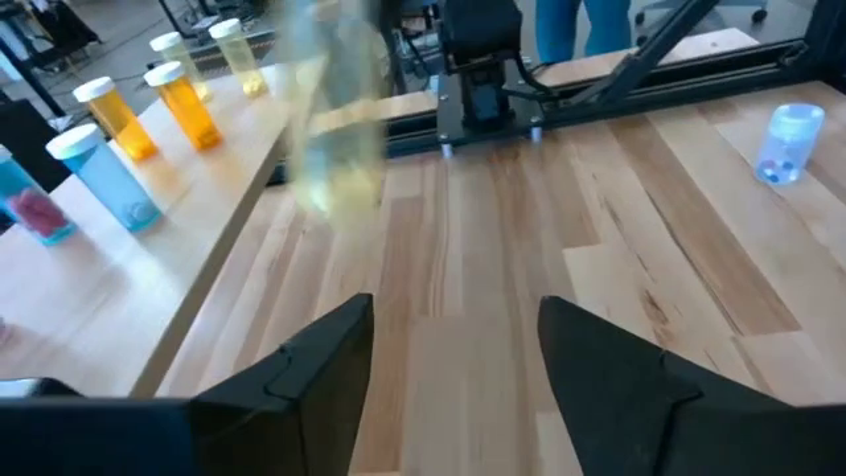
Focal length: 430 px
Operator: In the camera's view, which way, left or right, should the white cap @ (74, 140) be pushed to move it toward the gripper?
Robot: right
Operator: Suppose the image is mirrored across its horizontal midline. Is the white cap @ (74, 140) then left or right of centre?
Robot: left
